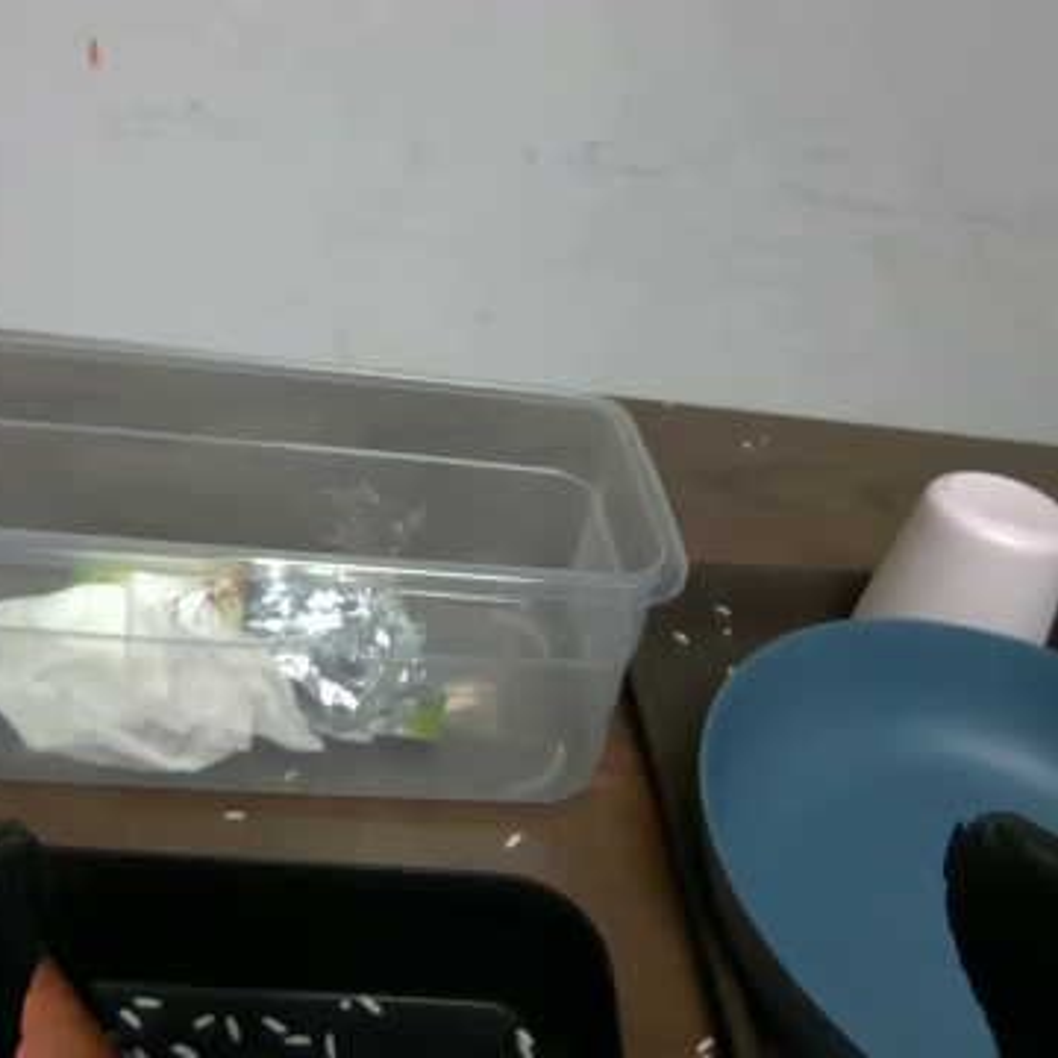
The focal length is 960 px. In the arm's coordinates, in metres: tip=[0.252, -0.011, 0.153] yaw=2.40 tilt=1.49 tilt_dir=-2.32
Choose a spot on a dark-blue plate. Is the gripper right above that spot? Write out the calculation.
Dark-blue plate: at (897, 724)
Spot straight below the gripper: below the picture
Gap right in the picture ≈ 0.165 m
Gap up in the picture ≈ 0.196 m
Picture right, in the arm's axes = (cos(yaw), sin(yaw)) = (cos(2.40), sin(2.40)) = (-0.737, 0.675)
Picture up, in the arm's axes = (-sin(yaw), cos(yaw)) = (-0.675, -0.737)
Move = gap right × picture right + gap up × picture up = 0.165 × (-0.737, 0.675) + 0.196 × (-0.675, -0.737) = (-0.254, -0.033) m
Goal = tip + move = (0.252, -0.011) + (-0.254, -0.033) = (-0.002, -0.044) m
Distance to move = √((-0.254)² + (-0.033)²) = 0.256 m
Lined up (within 0.02 m)? 0.256 ≥ 0.02, so no
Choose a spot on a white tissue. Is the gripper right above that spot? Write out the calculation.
White tissue: at (116, 665)
Spot straight below the gripper: below the picture
Gap right in the picture ≈ -0.093 m
Gap up in the picture ≈ 0.145 m
Picture right, in the arm's axes = (cos(yaw), sin(yaw)) = (cos(2.40), sin(2.40)) = (-0.737, 0.675)
Picture up, in the arm's axes = (-sin(yaw), cos(yaw)) = (-0.675, -0.737)
Move = gap right × picture right + gap up × picture up = -0.093 × (-0.737, 0.675) + 0.145 × (-0.675, -0.737) = (-0.029, -0.170) m
Goal = tip + move = (0.252, -0.011) + (-0.029, -0.170) = (0.223, -0.181) m
Distance to move = √((-0.029)² + (-0.170)²) = 0.172 m
Lined up (within 0.02 m)? 0.172 ≥ 0.02, so no
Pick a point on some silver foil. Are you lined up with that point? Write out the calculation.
Silver foil: at (330, 618)
Spot straight below the gripper: below the picture
Gap right in the picture ≈ -0.035 m
Gap up in the picture ≈ 0.148 m
Picture right, in the arm's axes = (cos(yaw), sin(yaw)) = (cos(2.40), sin(2.40)) = (-0.737, 0.675)
Picture up, in the arm's axes = (-sin(yaw), cos(yaw)) = (-0.675, -0.737)
Move = gap right × picture right + gap up × picture up = -0.035 × (-0.737, 0.675) + 0.148 × (-0.675, -0.737) = (-0.074, -0.133) m
Goal = tip + move = (0.252, -0.011) + (-0.074, -0.133) = (0.178, -0.144) m
Distance to move = √((-0.074)² + (-0.133)²) = 0.152 m
Lined up (within 0.02 m)? 0.152 ≥ 0.02, so no
